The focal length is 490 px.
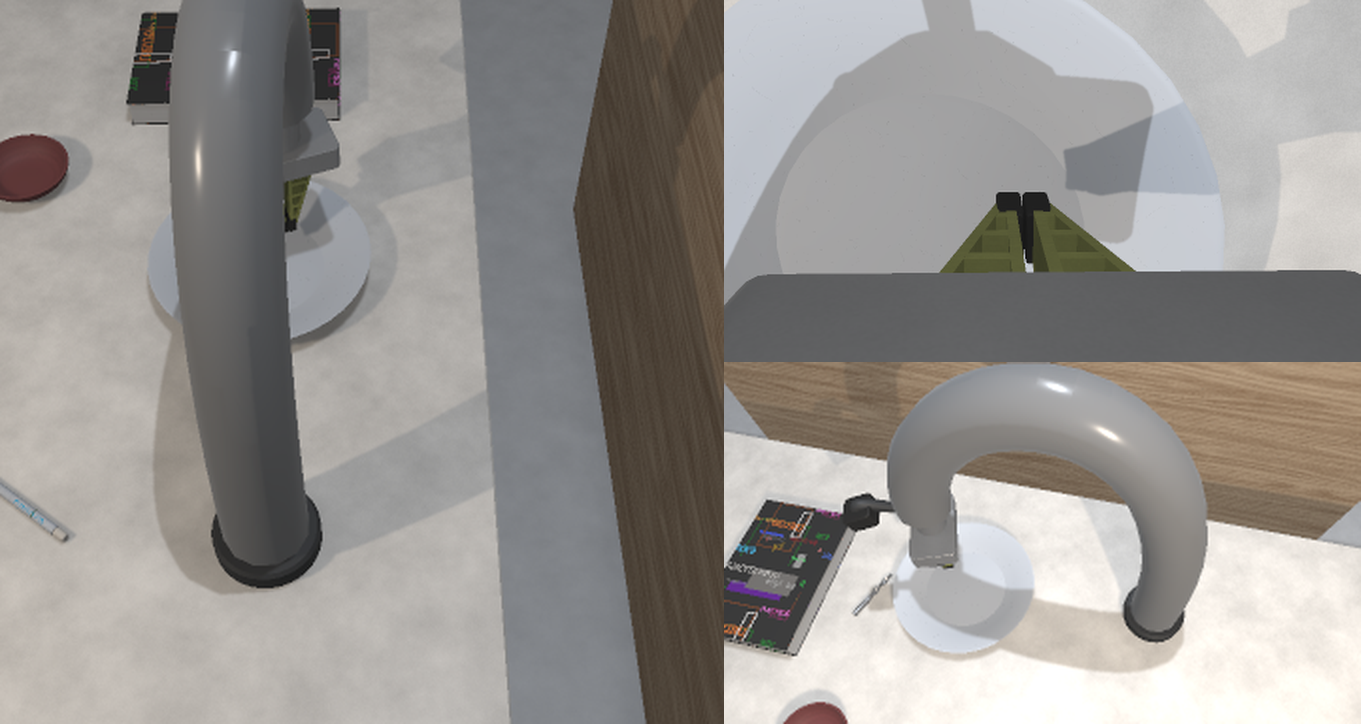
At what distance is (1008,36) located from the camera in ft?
0.530

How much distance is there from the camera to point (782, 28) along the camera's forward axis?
0.150 meters

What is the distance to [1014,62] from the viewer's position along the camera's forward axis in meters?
0.168

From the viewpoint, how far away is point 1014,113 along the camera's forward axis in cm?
18.1

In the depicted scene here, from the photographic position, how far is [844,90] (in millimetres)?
170

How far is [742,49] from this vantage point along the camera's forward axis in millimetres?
150
